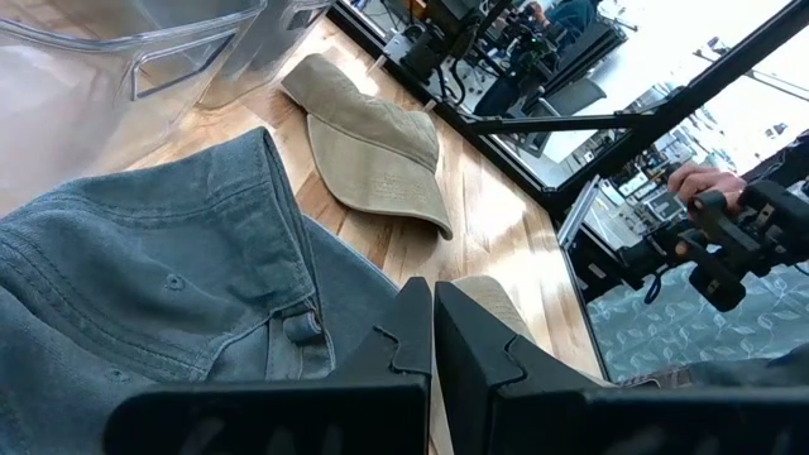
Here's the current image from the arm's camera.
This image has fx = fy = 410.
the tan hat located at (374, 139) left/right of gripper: left
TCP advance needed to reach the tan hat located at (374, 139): 0.33m
